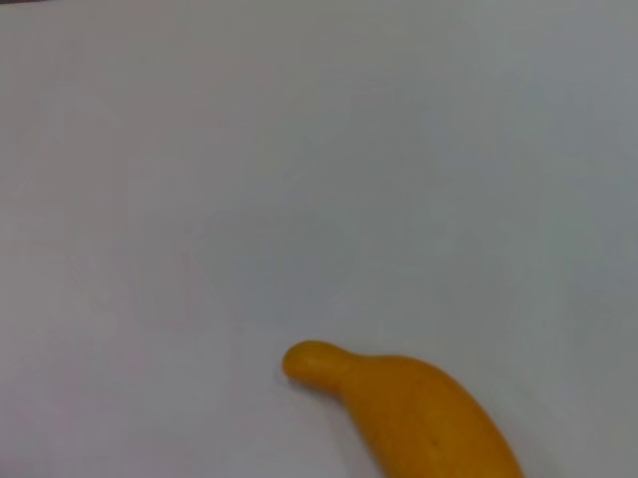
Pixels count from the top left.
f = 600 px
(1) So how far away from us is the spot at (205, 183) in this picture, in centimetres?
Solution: 29.8 cm
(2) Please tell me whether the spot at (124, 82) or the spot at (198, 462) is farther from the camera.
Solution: the spot at (124, 82)
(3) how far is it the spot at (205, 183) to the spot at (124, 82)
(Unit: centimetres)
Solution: 9.2 cm
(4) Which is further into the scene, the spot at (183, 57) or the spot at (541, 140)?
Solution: the spot at (183, 57)
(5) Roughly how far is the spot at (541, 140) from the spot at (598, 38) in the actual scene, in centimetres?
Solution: 7.5 cm
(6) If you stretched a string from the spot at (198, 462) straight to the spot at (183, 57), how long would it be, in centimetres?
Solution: 22.2 cm
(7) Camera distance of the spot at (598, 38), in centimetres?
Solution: 31.4 cm
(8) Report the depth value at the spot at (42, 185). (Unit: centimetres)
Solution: 30.7 cm
